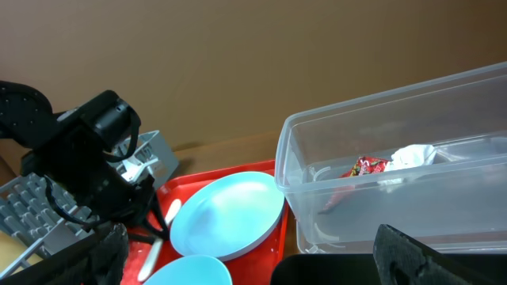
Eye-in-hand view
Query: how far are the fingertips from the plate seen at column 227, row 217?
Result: Approximately 31.8cm.
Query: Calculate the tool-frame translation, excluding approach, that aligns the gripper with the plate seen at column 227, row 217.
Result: 3.8cm left, 20.2cm down.
